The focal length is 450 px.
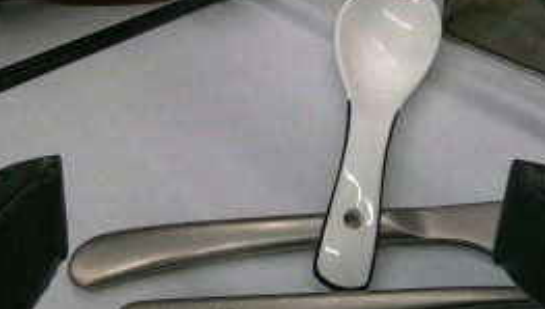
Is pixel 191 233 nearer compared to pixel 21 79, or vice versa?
pixel 191 233

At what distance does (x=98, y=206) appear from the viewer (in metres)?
0.16

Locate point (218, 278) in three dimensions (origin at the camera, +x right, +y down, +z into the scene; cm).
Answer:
(-1.7, 3.9, 14.3)

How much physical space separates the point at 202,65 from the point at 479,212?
0.13 metres

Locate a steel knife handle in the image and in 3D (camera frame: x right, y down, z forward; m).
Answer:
[210,247], at (-0.020, 0.030, 0.146)

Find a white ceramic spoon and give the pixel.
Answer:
(376,75)

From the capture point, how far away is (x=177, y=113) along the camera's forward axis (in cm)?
18.9

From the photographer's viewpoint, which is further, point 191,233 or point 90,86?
point 90,86

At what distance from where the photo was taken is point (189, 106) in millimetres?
191

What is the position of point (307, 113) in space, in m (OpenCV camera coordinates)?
(0.014, -0.017, 0.183)

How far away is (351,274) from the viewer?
136mm

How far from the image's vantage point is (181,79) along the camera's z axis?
0.20 metres

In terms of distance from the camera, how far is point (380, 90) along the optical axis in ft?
0.57

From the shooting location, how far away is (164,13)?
0.23 metres

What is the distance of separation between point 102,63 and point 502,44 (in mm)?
178

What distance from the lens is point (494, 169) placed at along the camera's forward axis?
0.16 meters

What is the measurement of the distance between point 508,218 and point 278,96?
11.8cm

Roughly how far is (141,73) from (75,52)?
1.67 inches
